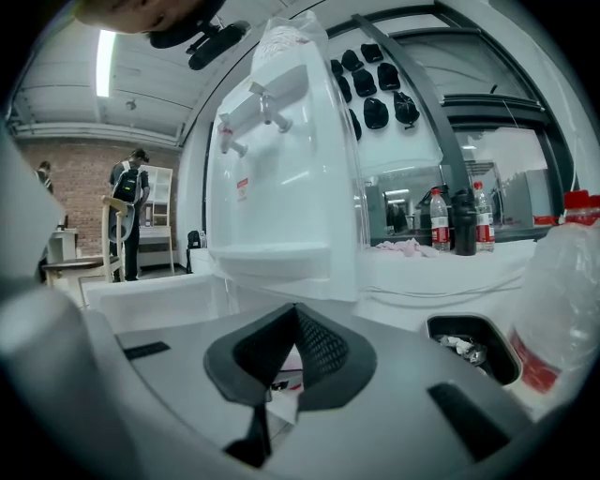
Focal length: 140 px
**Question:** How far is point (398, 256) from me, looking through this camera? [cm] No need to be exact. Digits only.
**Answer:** 39

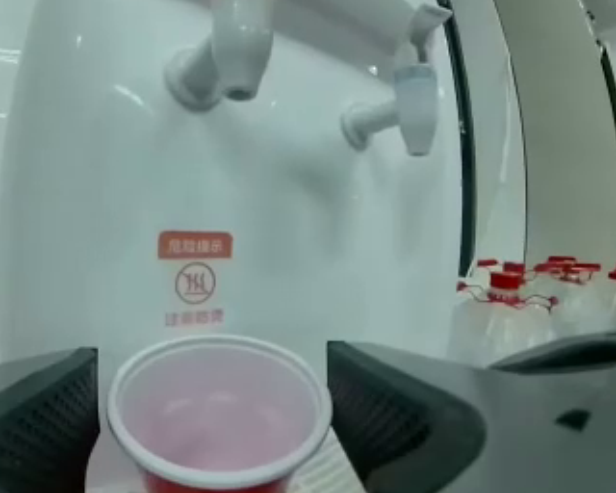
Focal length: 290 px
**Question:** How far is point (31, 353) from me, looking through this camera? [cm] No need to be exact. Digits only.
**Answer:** 7

